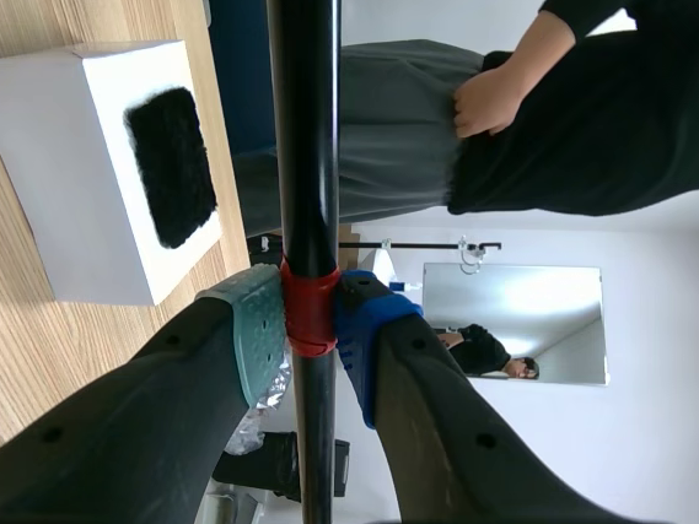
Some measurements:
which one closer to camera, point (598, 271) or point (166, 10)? point (166, 10)
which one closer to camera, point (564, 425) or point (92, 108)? point (92, 108)
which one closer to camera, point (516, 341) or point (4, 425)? point (4, 425)
